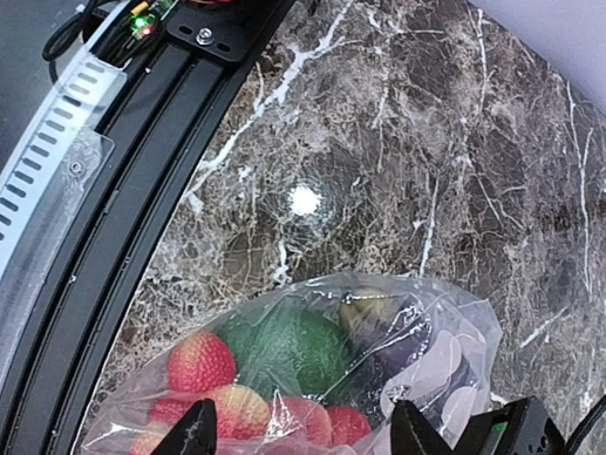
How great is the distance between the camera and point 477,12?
0.410 meters

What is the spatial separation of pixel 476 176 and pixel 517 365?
0.181 metres

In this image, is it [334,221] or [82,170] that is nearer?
[82,170]

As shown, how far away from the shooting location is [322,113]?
1.023 feet

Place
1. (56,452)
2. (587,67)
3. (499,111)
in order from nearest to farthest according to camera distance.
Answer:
(56,452), (499,111), (587,67)

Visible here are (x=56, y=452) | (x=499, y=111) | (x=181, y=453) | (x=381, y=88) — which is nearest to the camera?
(x=181, y=453)

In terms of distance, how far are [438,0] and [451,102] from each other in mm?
143

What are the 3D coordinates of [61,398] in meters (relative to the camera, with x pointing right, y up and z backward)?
(-0.158, -0.113, -0.215)

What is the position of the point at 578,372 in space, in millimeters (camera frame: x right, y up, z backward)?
(297, -159, -345)

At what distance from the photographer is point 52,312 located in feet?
0.752

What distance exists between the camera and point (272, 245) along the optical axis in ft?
0.912

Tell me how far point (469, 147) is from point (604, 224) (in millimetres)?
236

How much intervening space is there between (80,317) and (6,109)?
165 millimetres

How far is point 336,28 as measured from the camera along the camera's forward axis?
33.6cm

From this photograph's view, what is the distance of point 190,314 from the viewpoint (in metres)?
0.252

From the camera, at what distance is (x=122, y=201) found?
253 millimetres

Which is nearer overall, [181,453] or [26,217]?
[181,453]

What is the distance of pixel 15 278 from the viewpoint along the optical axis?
0.219 meters

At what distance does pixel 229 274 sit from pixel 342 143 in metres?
0.135

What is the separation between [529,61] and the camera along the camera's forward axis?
421 millimetres

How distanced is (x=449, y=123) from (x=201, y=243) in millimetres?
247

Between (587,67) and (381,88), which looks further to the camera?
(587,67)

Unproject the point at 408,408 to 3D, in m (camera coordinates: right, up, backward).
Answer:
(0.025, -0.043, -0.087)
